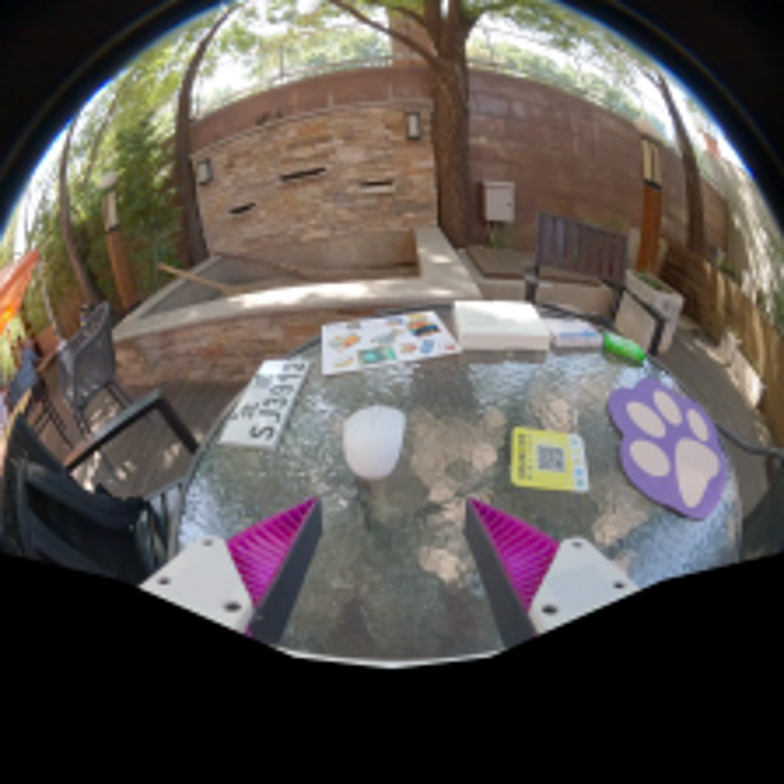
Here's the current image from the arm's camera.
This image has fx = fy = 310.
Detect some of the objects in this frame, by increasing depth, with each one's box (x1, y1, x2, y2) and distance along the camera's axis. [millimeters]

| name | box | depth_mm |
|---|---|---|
| yellow QR code card | [511, 427, 588, 494] | 295 |
| white computer mouse | [343, 406, 406, 480] | 298 |
| sticker sheet | [217, 360, 312, 452] | 369 |
| green object | [602, 332, 648, 364] | 430 |
| white box | [455, 301, 550, 350] | 469 |
| sticker sheet | [322, 312, 462, 374] | 491 |
| brown wooden chair | [525, 214, 665, 354] | 1128 |
| gray electrical box | [483, 182, 514, 224] | 2536 |

